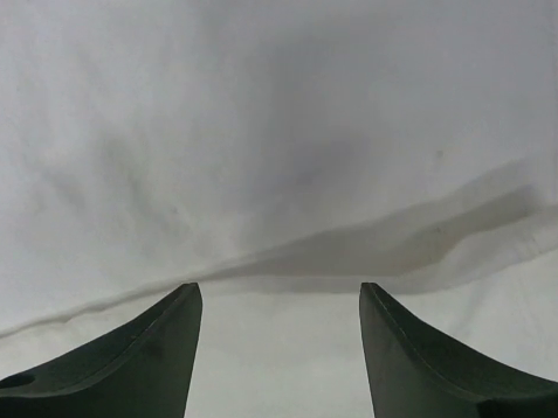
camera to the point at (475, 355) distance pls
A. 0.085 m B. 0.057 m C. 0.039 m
A

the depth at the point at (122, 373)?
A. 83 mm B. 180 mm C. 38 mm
A

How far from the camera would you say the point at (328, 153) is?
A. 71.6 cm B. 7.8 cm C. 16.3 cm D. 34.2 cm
C

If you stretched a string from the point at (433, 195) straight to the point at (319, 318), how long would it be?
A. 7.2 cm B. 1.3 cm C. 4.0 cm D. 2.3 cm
A

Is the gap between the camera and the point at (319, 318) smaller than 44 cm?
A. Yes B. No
A

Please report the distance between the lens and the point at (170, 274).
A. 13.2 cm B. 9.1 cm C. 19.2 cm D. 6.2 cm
C

